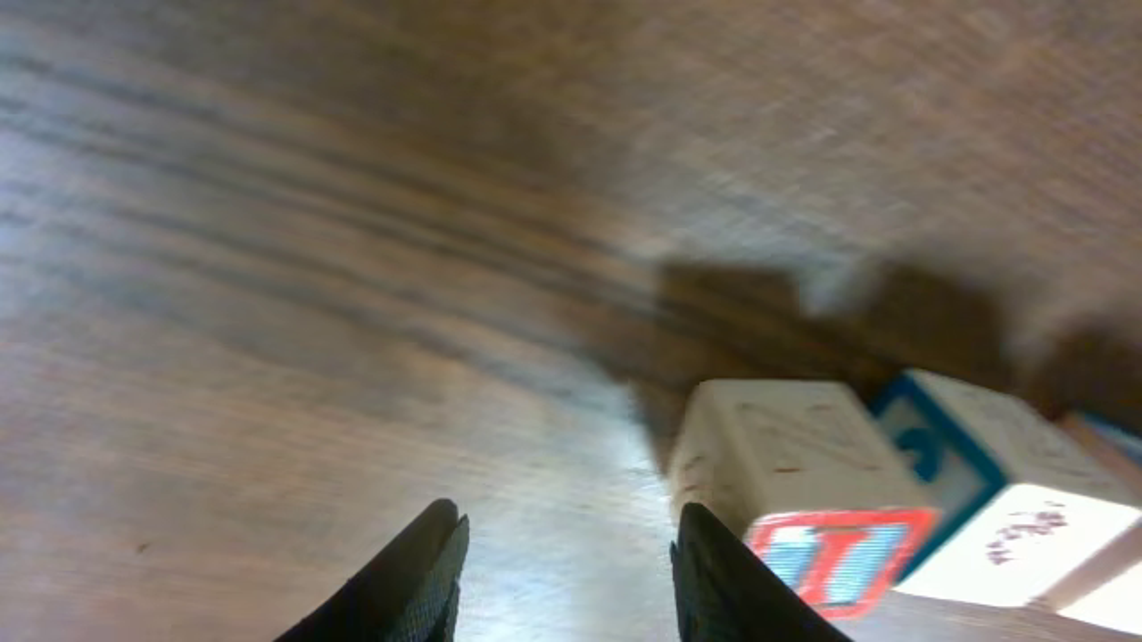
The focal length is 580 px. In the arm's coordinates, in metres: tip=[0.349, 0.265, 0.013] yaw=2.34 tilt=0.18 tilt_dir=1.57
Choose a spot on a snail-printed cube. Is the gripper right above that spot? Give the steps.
Snail-printed cube: pixel (787, 462)
Spot straight below the gripper: (552, 447)
Error right in the picture ≈ 0.034 m
Error up in the picture ≈ 0.013 m (measured parallel to the ground, though from here the point appears below the landing spot)
Picture right, in the arm's axes = (cos(yaw), sin(yaw)) = (cos(2.34), sin(2.34)) = (-0.696, 0.718)
Picture up, in the arm's axes = (-sin(yaw), cos(yaw)) = (-0.718, -0.696)
Move = error right · picture right + error up · picture up = 0.034 · (-0.696, 0.718) + 0.013 · (-0.718, -0.696) = (-0.033, 0.015) m
Goal = tip + move = (0.349, 0.265) + (-0.033, 0.015) = (0.316, 0.280) m
Length of the move = √((-0.033)² + 0.015²) = 0.036 m
Lined up (within 0.02 m)? 0.036 ≥ 0.02, so no
